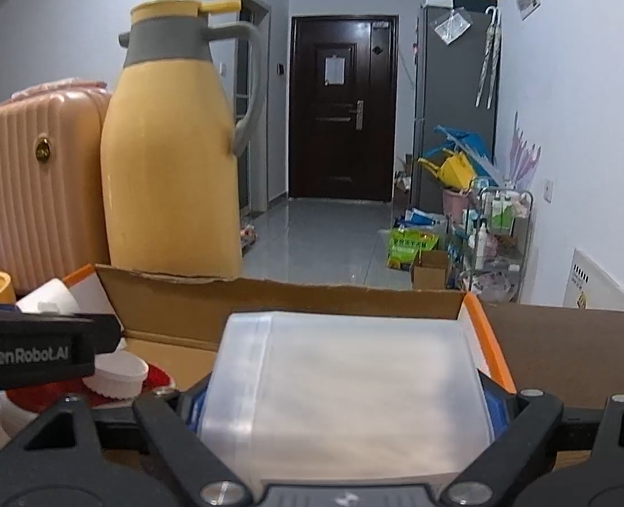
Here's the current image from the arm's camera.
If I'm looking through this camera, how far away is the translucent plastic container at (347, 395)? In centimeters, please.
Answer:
10.4 centimeters
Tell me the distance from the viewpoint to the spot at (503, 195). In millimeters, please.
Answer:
1653 millimeters
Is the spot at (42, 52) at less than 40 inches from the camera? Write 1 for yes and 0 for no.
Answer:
0
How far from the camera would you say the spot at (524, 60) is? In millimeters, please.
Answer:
1841 millimeters
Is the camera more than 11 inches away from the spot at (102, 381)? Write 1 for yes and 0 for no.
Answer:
0
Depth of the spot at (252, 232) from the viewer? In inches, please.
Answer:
132.4 inches
